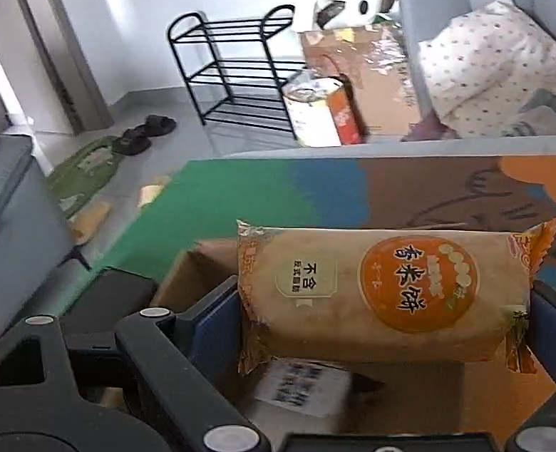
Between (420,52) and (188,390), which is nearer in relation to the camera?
(188,390)

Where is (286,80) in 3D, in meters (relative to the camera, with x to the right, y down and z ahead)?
(0.024, -0.564, 2.040)

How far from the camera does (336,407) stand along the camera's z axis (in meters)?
0.263

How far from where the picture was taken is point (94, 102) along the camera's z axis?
2816 millimetres

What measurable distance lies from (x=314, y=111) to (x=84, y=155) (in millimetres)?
1494

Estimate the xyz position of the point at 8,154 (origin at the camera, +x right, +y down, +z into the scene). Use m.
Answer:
(-0.880, -0.197, 1.551)

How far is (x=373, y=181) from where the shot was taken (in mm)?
466

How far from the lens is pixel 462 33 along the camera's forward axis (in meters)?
0.794

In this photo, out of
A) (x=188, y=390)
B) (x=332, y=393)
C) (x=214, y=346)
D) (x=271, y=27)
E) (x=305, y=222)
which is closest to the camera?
(x=188, y=390)

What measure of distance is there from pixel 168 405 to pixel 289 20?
1964mm

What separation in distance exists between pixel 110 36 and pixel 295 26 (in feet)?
4.600

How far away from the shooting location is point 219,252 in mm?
294

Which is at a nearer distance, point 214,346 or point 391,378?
point 214,346

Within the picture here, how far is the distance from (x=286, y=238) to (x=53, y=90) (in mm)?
3117

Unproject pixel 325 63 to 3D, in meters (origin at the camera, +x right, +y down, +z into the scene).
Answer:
(0.157, -0.563, 1.795)

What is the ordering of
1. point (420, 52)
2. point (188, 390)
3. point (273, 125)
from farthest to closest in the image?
1. point (273, 125)
2. point (420, 52)
3. point (188, 390)

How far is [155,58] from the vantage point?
8.774 feet

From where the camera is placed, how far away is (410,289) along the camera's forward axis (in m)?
0.122

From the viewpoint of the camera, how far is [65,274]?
1.844 metres

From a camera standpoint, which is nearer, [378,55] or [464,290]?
[464,290]

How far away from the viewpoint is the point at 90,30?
2651 mm

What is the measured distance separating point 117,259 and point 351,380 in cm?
30.1

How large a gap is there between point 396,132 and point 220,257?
164.1 centimetres
